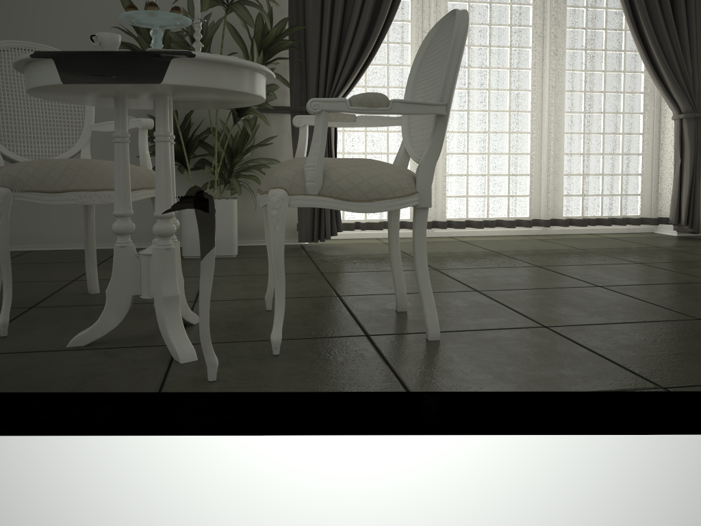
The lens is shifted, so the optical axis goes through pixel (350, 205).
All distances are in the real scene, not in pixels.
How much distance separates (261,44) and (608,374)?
2834 millimetres

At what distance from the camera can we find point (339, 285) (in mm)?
2785

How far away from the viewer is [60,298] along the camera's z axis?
250cm

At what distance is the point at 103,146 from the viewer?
4.08 m

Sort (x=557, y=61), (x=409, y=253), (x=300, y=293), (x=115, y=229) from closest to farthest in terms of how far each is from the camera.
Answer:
(x=115, y=229) → (x=300, y=293) → (x=409, y=253) → (x=557, y=61)

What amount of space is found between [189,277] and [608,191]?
325 cm

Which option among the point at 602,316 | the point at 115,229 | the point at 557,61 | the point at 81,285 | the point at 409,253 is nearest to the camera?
the point at 115,229

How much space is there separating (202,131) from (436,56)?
2.47 metres

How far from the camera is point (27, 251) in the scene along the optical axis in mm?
3959

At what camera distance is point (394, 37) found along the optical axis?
430 centimetres

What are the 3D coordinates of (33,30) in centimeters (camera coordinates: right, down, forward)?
(-208, -115, 397)

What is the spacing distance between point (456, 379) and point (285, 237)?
9.52 ft

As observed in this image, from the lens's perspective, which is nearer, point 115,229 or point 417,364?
point 417,364

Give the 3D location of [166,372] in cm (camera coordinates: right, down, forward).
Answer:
(-48, 44, 158)

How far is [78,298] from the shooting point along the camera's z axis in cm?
250

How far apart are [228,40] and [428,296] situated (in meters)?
2.91

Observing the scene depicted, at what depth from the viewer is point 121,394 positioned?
170 centimetres

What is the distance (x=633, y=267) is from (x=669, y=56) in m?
2.00

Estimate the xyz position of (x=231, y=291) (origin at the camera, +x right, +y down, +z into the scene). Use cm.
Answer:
(-52, 37, 265)

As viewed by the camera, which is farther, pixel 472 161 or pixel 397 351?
pixel 472 161

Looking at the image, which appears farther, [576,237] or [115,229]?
[576,237]

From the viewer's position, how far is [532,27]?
14.6ft

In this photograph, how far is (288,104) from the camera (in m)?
4.27
